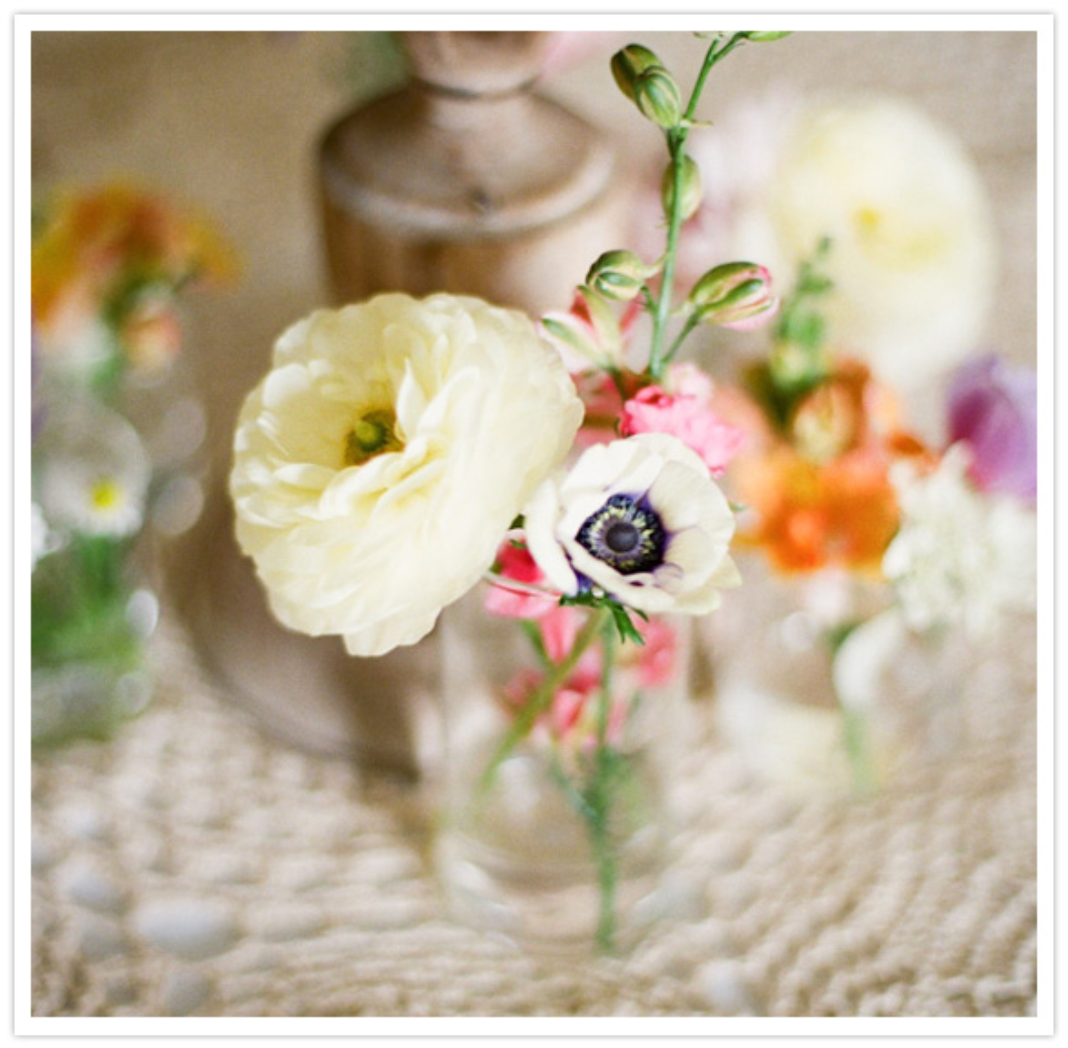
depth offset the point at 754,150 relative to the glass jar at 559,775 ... 7.8 cm
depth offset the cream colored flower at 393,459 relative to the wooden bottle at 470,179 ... -11.9 cm
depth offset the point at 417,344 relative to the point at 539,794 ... -11.0 cm
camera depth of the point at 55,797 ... 55.7 cm
